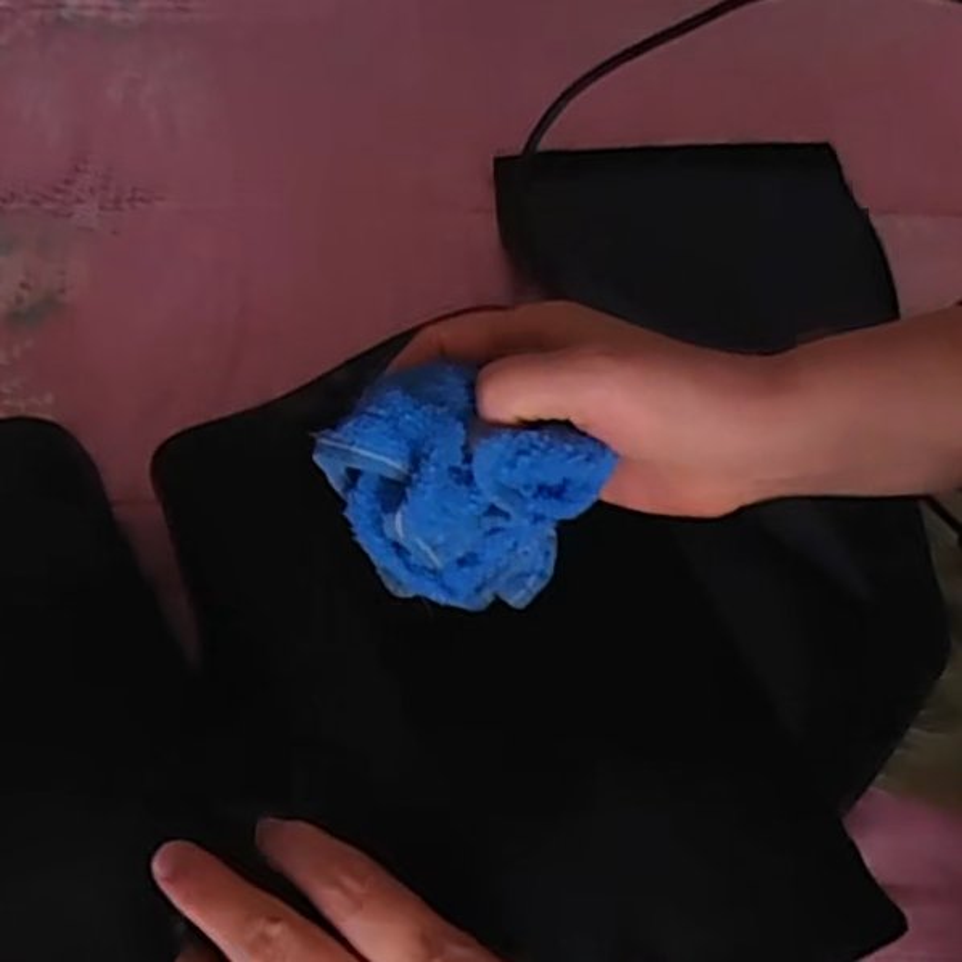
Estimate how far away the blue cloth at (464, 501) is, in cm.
33.8
